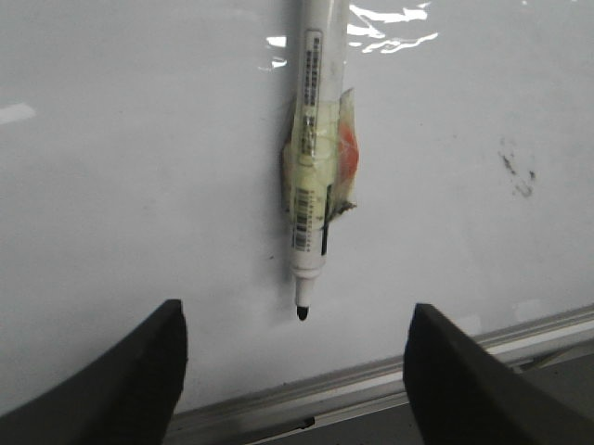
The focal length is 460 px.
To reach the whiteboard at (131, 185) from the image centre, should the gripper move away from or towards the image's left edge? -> Towards.
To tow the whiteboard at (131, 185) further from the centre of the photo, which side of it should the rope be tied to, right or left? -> Left.
